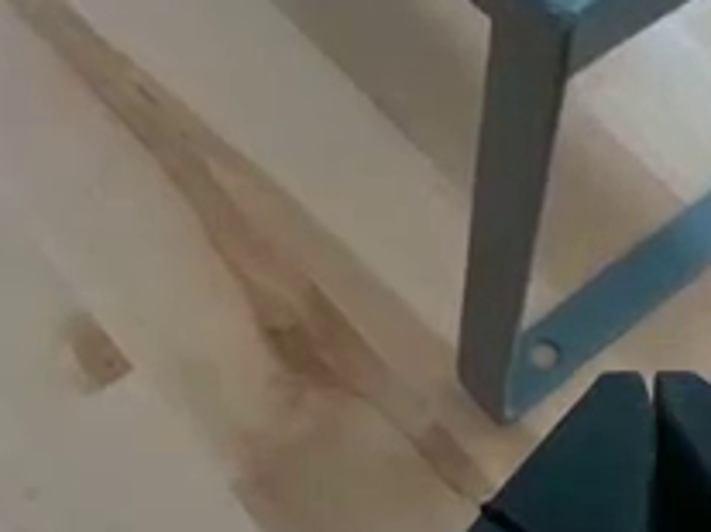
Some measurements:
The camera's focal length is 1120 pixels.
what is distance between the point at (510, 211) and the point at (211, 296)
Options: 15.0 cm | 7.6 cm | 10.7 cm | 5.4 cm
10.7 cm
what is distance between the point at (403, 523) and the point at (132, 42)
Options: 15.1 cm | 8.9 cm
15.1 cm
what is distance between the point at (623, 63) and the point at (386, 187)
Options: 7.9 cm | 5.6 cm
7.9 cm
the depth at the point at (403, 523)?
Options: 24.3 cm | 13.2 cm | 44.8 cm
24.3 cm
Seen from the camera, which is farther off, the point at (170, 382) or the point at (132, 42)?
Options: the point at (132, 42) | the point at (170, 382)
the point at (132, 42)
